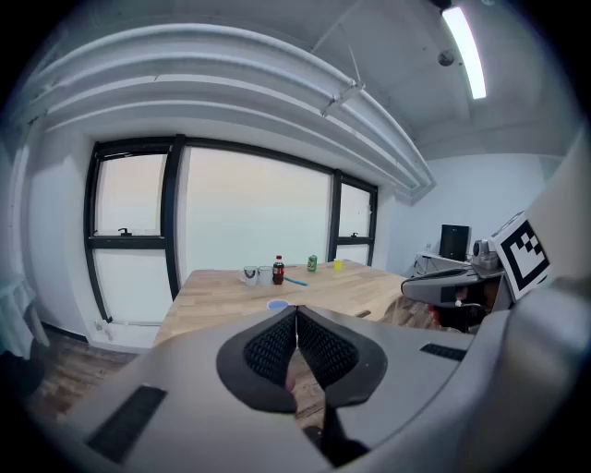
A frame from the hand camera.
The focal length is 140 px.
**Order the point at 297,257 and the point at 282,140 by distance to the camera: which is closest?**
The point at 282,140

**Distance between the point at 211,275 and the point at 394,228 please**
2.45 meters

**How far off is the point at 363,212 from whoever took this picture?**
1.99 meters

**How far apart, point to point, are the point at 285,191 and the point at 297,257?**
0.72 meters

**Camera distance of the point at 356,270?**
1.05 meters

**Seen from the camera, which is farther off, the point at 285,191 or the point at 394,228?**
The point at 394,228

